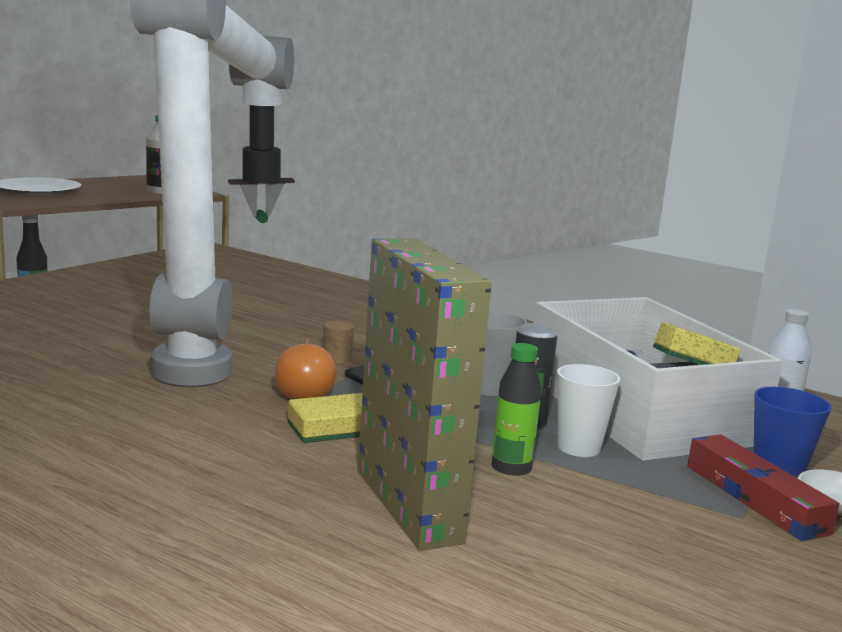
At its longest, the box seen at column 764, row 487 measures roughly 191mm.
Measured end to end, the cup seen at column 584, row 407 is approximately 118mm.
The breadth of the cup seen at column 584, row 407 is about 65mm.
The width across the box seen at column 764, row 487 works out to 58mm.
